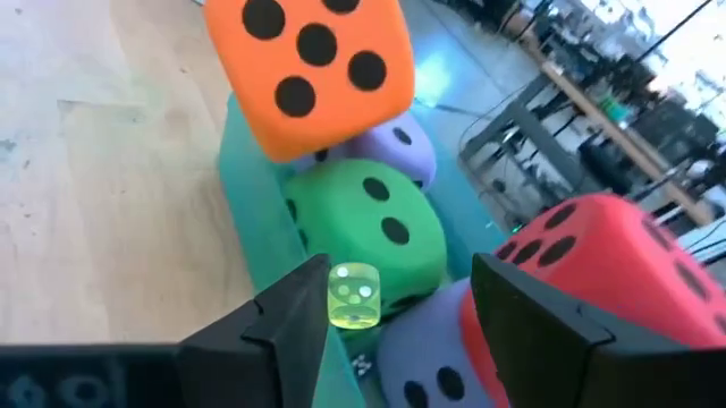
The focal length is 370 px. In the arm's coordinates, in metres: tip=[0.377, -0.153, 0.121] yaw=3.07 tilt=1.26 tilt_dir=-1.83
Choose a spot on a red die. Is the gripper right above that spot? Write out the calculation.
Red die: pixel (590, 285)
Where the gripper would land: (260, 404)
Error right in the image ≈ 0.063 m
Error up in the image ≈ 0.004 m
Image right, in the arm's axes = (cos(yaw), sin(yaw)) = (cos(3.07), sin(3.07)) = (-0.997, 0.072)
Image up, in the arm's axes = (-sin(yaw), cos(yaw)) = (-0.072, -0.997)
Move = error right * image right + error up * image up = 0.063 * (-0.997, 0.072) + 0.004 * (-0.072, -0.997) = (-0.063, 0.001) m
New position = tip + move = (0.377, -0.153) + (-0.063, 0.001) = (0.314, -0.152) m
Length of the move = sqrt((-0.063)^2 + 0.001^2) = 0.063 m
Lined up (within 0.02 m)? 0.063 >= 0.02, so no
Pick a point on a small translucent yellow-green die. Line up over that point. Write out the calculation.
Small translucent yellow-green die: pixel (354, 297)
Where the gripper would land: (260, 404)
Error right in the image ≈ -0.010 m, after correcting for the viewing angle (in raw pixels, the point is right of the landing spot)
Error up in the image ≈ -0.010 m, after correcting for the viewing angle (in raw pixels, the point is above the landing spot)
Image right, in the arm's axes = (cos(yaw), sin(yaw)) = (cos(3.07), sin(3.07)) = (-0.997, 0.072)
Image up, in the arm's axes = (-sin(yaw), cos(yaw)) = (-0.072, -0.997)
Move = error right * image right + error up * image up = -0.010 * (-0.997, 0.072) + (-0.010) * (-0.072, -0.997) = (0.011, 0.009) m
New position = tip + move = (0.377, -0.153) + (0.011, 0.009) = (0.388, -0.144) m
Length of the move = sqrt(0.011^2 + 0.009^2) = 0.014 m
Lined up before moving (within 0.02 m)? 0.014 < 0.02, so yes
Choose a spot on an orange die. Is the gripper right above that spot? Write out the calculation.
Orange die: pixel (319, 61)
Where the gripper would land: (260, 404)
Error right in the image ≈ -0.042 m, after correcting for the viewing angle (in raw pixels, the point is right of the landing spot)
Error up in the image ≈ 0.078 m
Image right, in the arm's axes = (cos(yaw), sin(yaw)) = (cos(3.07), sin(3.07)) = (-0.997, 0.072)
Image up, in the arm's axes = (-sin(yaw), cos(yaw)) = (-0.072, -0.997)
Move = error right * image right + error up * image up = -0.042 * (-0.997, 0.072) + 0.078 * (-0.072, -0.997) = (0.036, -0.081) m
New position = tip + move = (0.377, -0.153) + (0.036, -0.081) = (0.413, -0.234) m
Length of the move = sqrt(0.036^2 + (-0.081)^2) = 0.089 m
Lined up (within 0.02 m)? 0.089 >= 0.02, so no
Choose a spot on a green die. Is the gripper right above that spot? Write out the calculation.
Green die: pixel (374, 231)
Where the gripper would land: (260, 404)
Error right in the image ≈ 0.015 m
Error up in the image ≈ 0.054 m
Image right, in the arm's axes = (cos(yaw), sin(yaw)) = (cos(3.07), sin(3.07)) = (-0.997, 0.072)
Image up, in the arm's axes = (-sin(yaw), cos(yaw)) = (-0.072, -0.997)
Move = error right * image right + error up * image up = 0.015 * (-0.997, 0.072) + 0.054 * (-0.072, -0.997) = (-0.019, -0.053) m
New position = tip + move = (0.377, -0.153) + (-0.019, -0.053) = (0.358, -0.206) m
Length of the move = sqrt((-0.019)^2 + (-0.053)^2) = 0.056 m
Lined up (within 0.02 m)? 0.056 >= 0.02, so no
